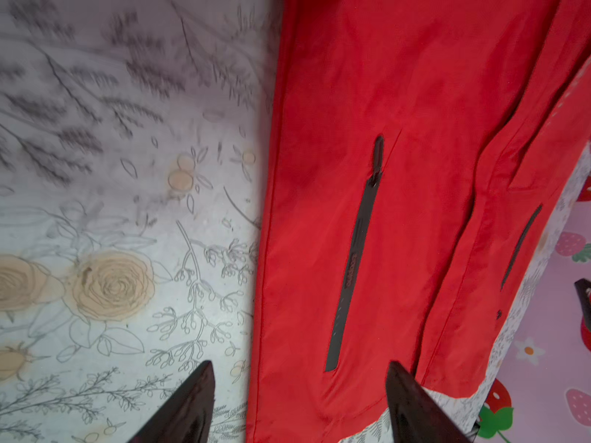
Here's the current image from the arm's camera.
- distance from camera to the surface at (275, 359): 20 centimetres.
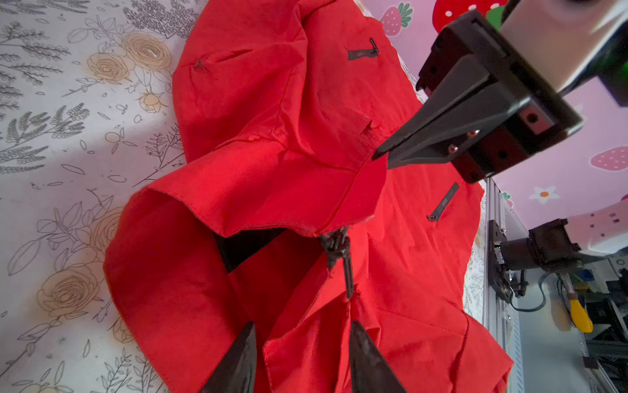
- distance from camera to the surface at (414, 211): 36 centimetres.
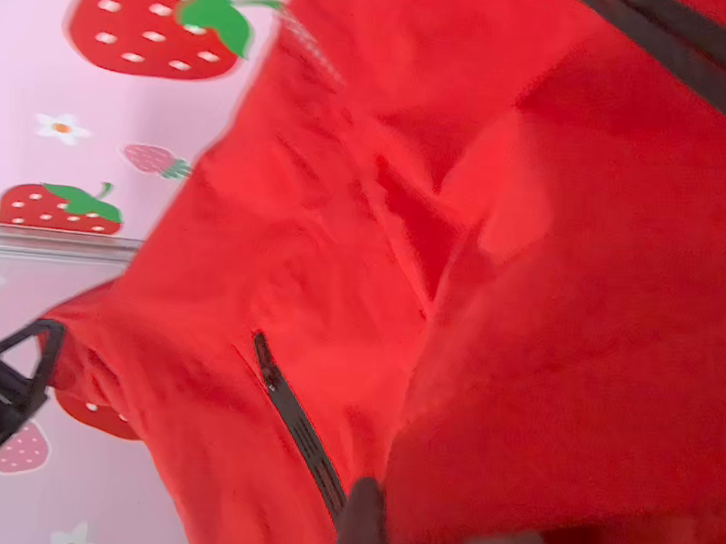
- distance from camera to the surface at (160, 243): 45 centimetres.
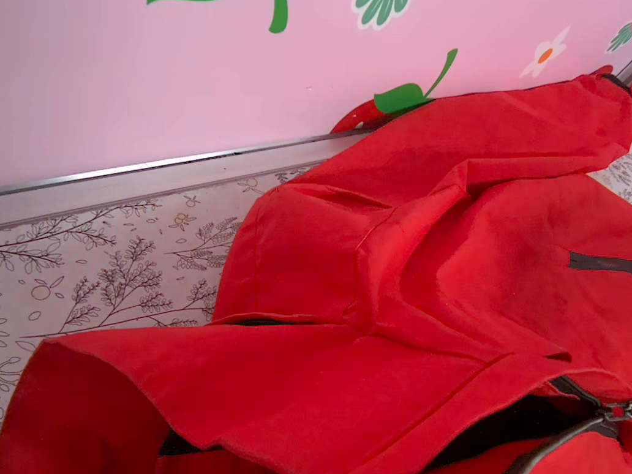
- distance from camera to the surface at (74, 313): 25 centimetres.
